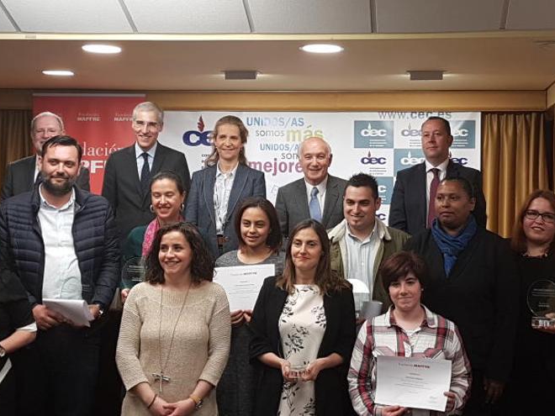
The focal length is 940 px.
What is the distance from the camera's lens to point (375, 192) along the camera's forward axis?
485cm

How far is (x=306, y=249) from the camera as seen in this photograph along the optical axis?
4359 mm

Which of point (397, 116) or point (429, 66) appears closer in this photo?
point (429, 66)

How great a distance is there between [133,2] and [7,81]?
286 centimetres

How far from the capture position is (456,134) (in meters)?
8.14

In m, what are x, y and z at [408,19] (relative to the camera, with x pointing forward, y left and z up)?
(5.40, -0.75, 1.08)

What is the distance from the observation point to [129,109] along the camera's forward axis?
27.2 ft

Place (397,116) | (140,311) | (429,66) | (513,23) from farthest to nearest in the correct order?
(397,116) > (429,66) > (513,23) > (140,311)

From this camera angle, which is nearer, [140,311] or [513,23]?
[140,311]

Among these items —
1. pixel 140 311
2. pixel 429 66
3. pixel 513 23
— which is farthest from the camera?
pixel 429 66

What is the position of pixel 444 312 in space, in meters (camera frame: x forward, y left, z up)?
(4.50, -0.80, -0.50)

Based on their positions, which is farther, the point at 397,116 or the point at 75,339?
the point at 397,116

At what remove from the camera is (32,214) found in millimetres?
4749

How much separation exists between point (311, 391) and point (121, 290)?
1.24m

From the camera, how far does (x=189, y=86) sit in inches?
311

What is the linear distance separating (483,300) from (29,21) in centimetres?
313

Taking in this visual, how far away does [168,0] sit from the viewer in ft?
17.6

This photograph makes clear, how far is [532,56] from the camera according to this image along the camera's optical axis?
20.4ft

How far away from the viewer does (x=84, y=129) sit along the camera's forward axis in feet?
27.5

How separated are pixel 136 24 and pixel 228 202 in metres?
1.21

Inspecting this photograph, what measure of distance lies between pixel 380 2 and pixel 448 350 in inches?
81.6

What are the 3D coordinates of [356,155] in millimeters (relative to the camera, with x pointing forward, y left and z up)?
(8188, -693, 455)

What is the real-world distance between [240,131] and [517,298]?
75.5 inches
